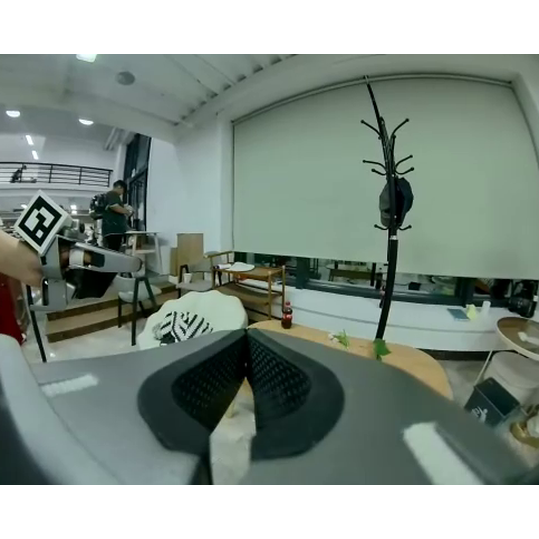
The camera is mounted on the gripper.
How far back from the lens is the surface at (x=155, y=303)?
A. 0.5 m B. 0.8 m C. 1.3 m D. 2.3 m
C. 1.3 m
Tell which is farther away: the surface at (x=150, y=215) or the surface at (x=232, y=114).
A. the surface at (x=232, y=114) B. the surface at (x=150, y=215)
B. the surface at (x=150, y=215)
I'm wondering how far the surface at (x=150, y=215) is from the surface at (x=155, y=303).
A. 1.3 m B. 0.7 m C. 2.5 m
C. 2.5 m
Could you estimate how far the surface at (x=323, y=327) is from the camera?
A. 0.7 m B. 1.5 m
B. 1.5 m
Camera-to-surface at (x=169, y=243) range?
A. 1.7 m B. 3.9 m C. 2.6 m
C. 2.6 m
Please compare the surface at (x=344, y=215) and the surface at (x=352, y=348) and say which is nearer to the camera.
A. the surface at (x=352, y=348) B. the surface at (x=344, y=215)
A. the surface at (x=352, y=348)
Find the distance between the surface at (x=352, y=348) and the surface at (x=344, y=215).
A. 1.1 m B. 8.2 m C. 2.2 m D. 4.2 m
A. 1.1 m
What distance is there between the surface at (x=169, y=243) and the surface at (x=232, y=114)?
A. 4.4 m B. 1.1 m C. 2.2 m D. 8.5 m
C. 2.2 m
